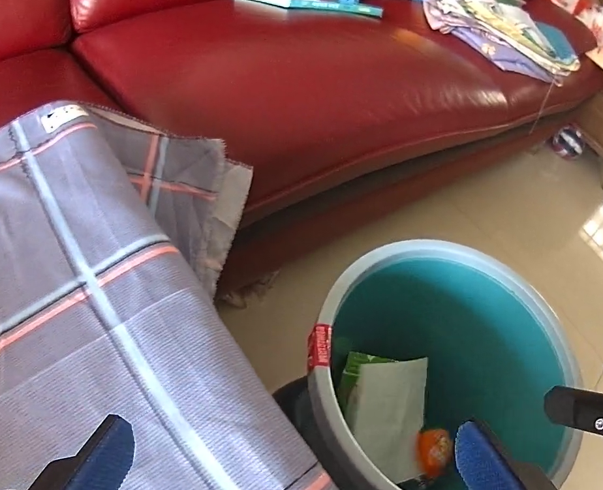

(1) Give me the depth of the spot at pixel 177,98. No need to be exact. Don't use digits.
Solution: four hundred fifty-eight millimetres
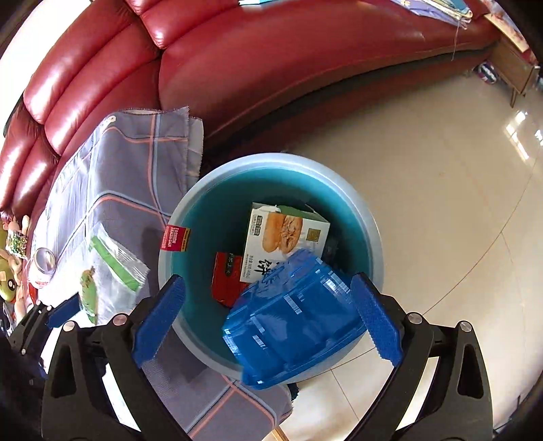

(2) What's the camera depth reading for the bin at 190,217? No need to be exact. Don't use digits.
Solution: two hundred thirty-four millimetres
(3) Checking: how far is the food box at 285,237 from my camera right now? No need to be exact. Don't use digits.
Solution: two hundred forty millimetres
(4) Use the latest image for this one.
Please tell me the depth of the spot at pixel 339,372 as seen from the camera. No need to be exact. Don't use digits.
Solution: four hundred sixty-four millimetres
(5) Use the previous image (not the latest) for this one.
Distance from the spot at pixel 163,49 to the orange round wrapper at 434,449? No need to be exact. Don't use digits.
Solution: six hundred sixty-seven millimetres
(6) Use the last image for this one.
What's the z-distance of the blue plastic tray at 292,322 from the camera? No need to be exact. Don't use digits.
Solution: one hundred twenty-nine millimetres
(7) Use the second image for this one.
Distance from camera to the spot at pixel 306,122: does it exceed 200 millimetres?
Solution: yep
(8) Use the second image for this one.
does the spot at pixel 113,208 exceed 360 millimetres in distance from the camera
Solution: nope
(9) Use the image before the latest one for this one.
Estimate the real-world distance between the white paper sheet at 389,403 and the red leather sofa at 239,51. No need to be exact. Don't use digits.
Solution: five hundred twenty-six millimetres
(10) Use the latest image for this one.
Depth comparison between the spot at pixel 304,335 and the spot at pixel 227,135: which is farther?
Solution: the spot at pixel 227,135
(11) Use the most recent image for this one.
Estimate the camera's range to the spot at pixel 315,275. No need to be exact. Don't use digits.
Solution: one hundred forty-one millimetres
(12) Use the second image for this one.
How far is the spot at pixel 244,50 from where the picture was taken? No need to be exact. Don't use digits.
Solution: three hundred twenty-eight millimetres
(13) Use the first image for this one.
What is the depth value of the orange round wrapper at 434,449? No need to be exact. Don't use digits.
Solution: three hundred sixty-four millimetres
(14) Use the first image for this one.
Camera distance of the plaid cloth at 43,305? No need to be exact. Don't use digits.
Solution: one hundred eighty-two millimetres
